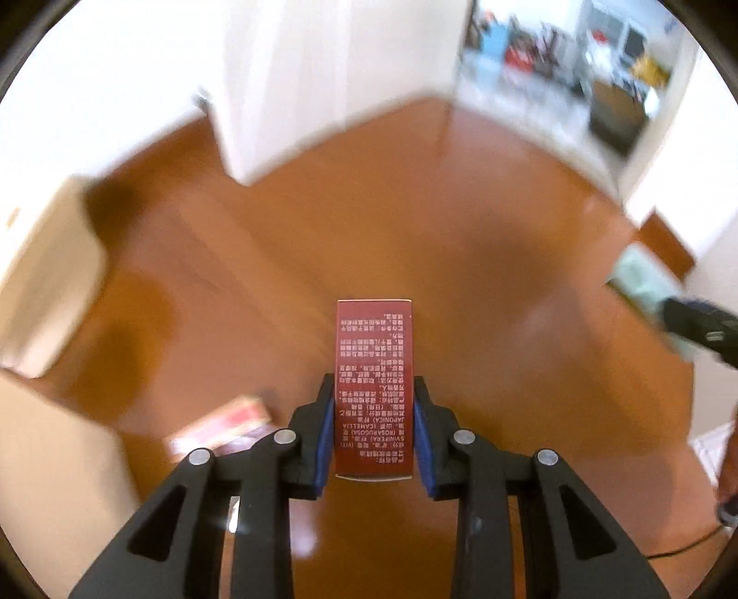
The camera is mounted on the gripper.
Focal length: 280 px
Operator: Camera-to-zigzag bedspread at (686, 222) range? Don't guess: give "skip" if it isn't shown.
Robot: skip
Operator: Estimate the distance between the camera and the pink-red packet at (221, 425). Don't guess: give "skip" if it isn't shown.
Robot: 0.255 meters
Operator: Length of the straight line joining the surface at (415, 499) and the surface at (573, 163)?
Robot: 1.055 meters
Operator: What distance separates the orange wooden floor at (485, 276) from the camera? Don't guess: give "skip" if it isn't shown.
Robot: 0.390 meters
